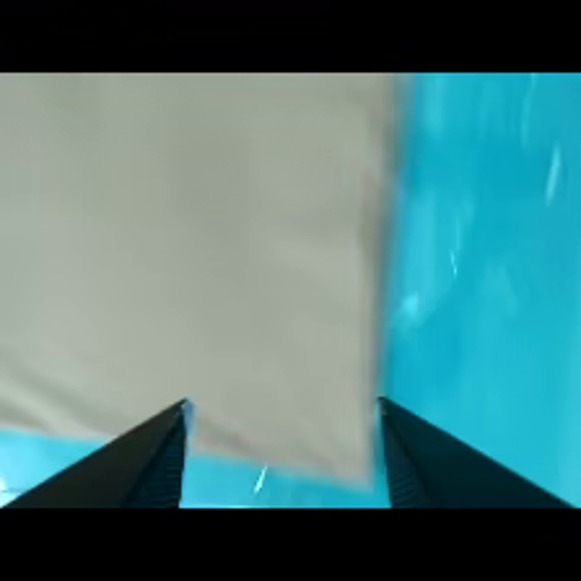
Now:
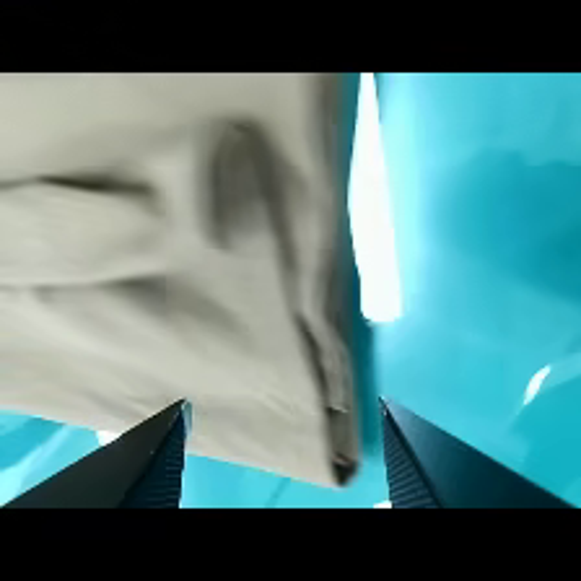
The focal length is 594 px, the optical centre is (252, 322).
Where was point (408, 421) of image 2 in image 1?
on the gripper
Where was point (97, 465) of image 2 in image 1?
on the gripper
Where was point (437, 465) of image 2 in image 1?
on the gripper
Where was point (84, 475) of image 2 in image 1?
on the gripper
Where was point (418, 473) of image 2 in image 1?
on the gripper
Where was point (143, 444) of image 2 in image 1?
on the gripper
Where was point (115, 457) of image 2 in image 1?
on the gripper
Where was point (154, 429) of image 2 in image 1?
on the gripper
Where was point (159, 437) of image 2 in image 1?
on the gripper
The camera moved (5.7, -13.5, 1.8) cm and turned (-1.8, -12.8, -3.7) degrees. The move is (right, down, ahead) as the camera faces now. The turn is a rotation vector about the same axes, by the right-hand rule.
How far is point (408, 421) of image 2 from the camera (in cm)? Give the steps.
In image 1: it moves with the camera, so can't triangulate
Estimated depth: about 15.3 cm
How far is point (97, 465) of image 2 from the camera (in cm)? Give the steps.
In image 1: it moves with the camera, so can't triangulate
Estimated depth: about 11.9 cm
